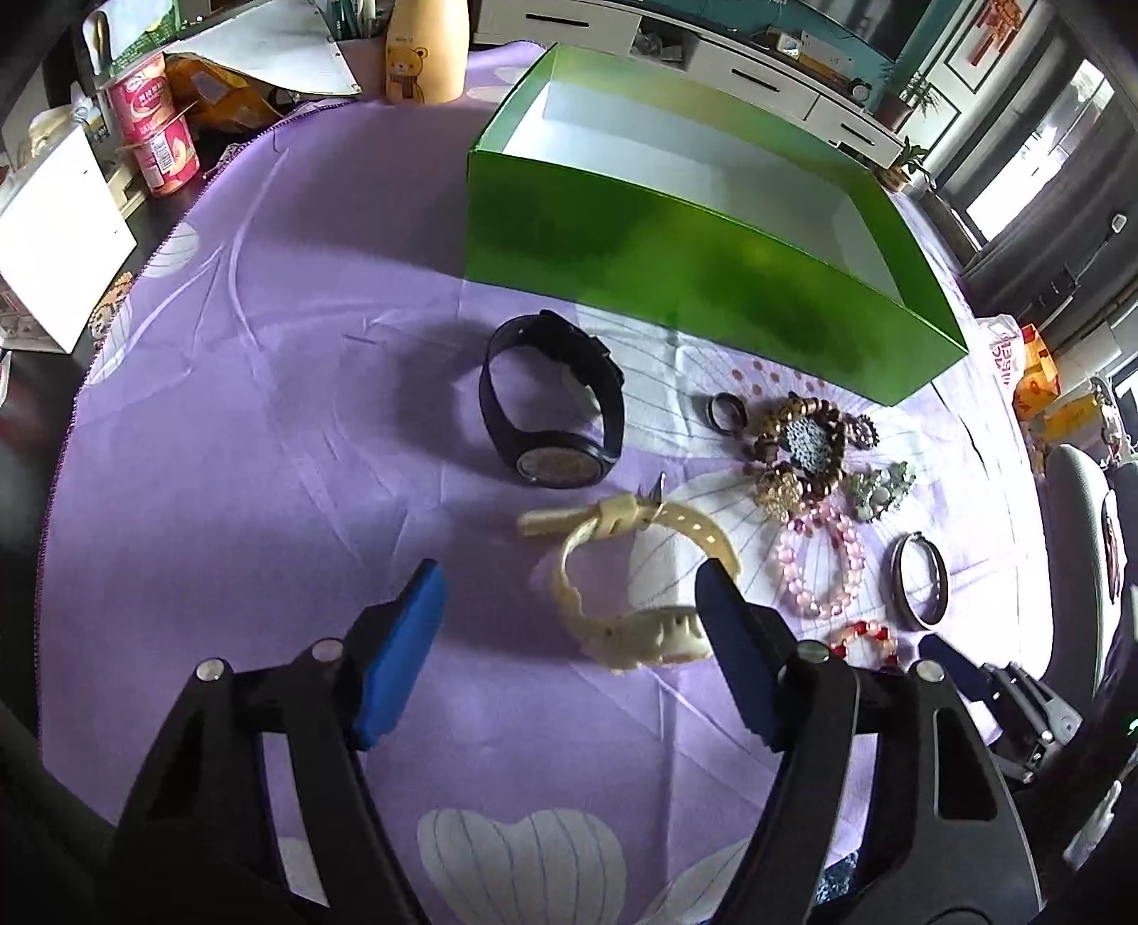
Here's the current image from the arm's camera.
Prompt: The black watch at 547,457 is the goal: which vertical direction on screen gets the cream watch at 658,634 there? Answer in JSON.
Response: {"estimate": "up"}

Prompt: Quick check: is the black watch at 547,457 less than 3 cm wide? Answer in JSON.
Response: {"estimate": false}

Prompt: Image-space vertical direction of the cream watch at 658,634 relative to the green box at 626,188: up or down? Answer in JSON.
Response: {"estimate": "down"}

